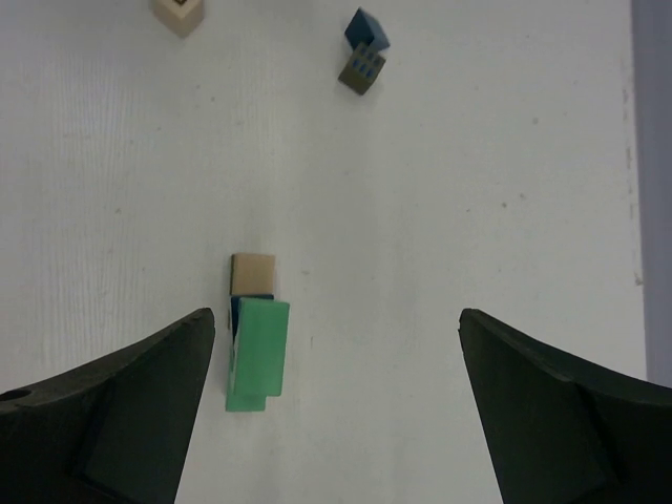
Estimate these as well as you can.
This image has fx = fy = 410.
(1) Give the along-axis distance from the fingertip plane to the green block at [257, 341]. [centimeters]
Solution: 4.0
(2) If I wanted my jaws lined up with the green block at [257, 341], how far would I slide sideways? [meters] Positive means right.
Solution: -0.051
